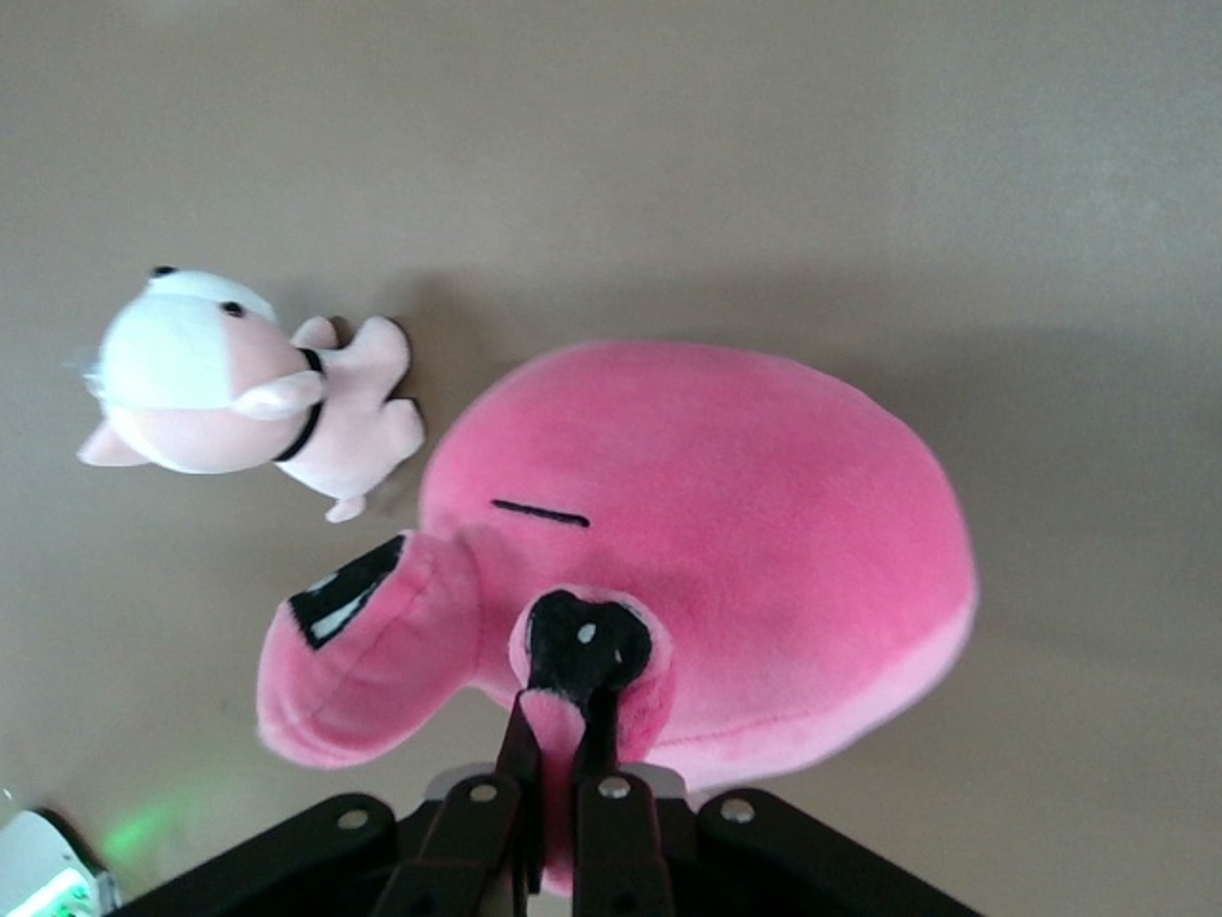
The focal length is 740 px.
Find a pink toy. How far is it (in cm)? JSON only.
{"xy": [728, 495], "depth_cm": 20.4}
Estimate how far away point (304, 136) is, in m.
0.49
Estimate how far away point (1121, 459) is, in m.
0.35
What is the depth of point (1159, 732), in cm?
37.1
